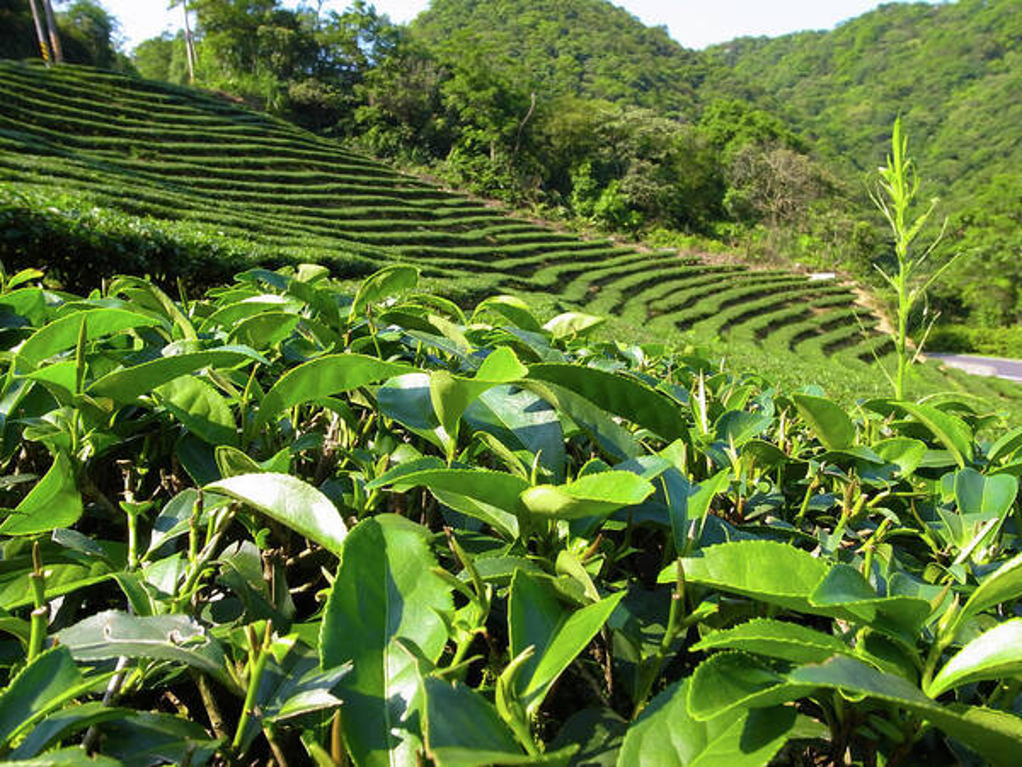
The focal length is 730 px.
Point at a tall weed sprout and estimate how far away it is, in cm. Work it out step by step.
Location: (907, 254)
Edge pixels: (900, 118), (903, 397)
Size in the image = sqrt((903 - 900)^2 + (397 - 118)^2) = 279 px
Real size ≈ 25.1 cm
Distance = focal length * real size / size in the image = 730 * 25.1 / 279 = 65.7 cm
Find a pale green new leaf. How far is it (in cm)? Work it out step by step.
Location: (147, 641)
Edge pixels: (60, 631), (223, 657)
Size in the image = sqrt((223 - 60)^2 + (657 - 631)^2) = 165 px
Real size ≈ 5.7 cm
Distance = focal length * real size / size in the image = 730 * 5.7 / 165 = 25.2 cm
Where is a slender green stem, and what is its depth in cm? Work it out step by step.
Location: (252, 686)
Edge pixels: (235, 752), (271, 621)
Size in the image = sqrt((271 - 235)^2 + (752 - 621)^2) = 136 px
Real size ≈ 4.0 cm
Distance = focal length * real size / size in the image = 730 * 4.0 / 136 = 21.5 cm
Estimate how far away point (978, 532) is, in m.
0.372
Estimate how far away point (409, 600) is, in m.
0.271
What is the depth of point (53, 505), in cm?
32.6
